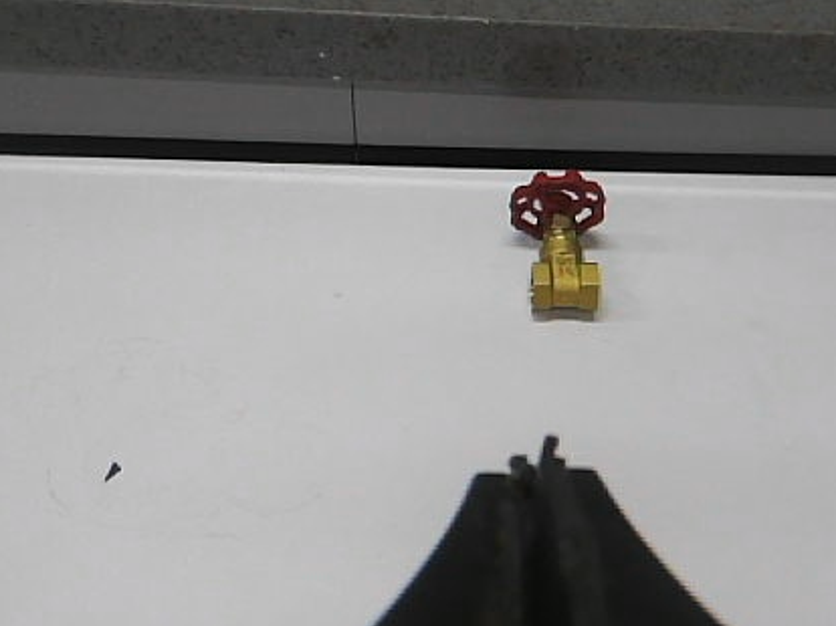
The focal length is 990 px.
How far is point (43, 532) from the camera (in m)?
0.392
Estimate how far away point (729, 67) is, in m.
0.565
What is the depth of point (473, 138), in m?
0.597
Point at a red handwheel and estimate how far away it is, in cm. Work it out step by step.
Position in the image: (570, 192)
Endpoints: (512, 206), (605, 200)
Apparent size = √((605 - 512)² + (206 - 200)²) = 93 px
True size ≈ 5.0 cm
Distance from the camera = focal length · true size / apparent size = 990 · 5.0 / 93 = 53.2 cm
